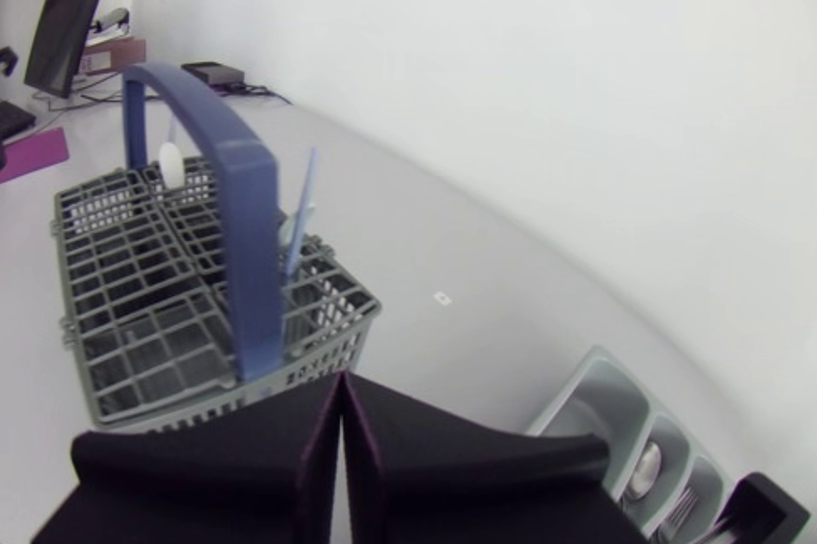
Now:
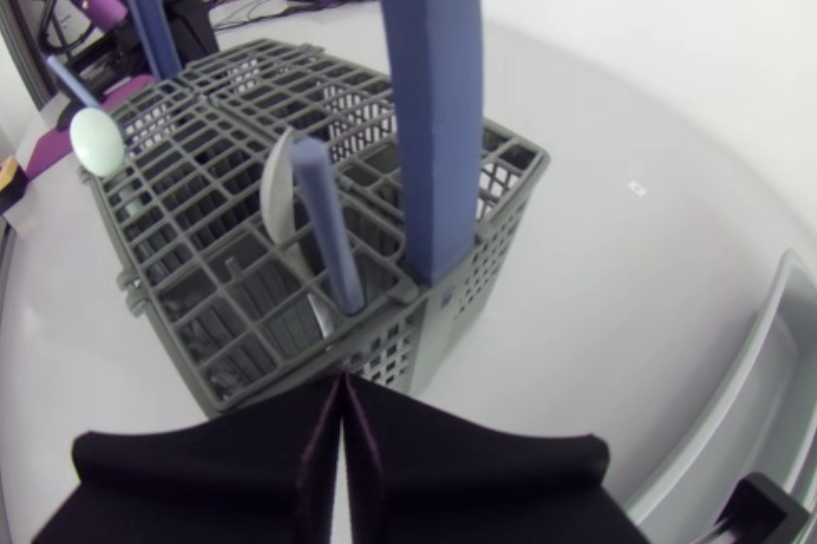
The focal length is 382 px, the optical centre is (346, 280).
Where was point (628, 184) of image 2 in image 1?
[433, 293]
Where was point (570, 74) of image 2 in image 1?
[411, 186]
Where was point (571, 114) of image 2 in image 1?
[396, 226]
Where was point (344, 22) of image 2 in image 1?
hidden
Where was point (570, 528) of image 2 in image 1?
on the gripper
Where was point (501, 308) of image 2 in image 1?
hidden
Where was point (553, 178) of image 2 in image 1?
hidden
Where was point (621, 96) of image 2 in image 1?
[458, 207]
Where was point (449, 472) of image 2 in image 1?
on the gripper
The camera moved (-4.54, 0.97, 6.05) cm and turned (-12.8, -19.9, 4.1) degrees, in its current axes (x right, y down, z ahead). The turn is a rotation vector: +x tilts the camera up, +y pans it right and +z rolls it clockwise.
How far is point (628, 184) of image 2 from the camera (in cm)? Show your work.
Match in image 1: (433, 293)
Lens distortion: too large to triangulate
Depth by eye ≈ 28.1 cm
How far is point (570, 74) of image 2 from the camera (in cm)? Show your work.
Match in image 1: (411, 186)
Lens distortion: too large to triangulate
Depth by eye ≈ 43.4 cm
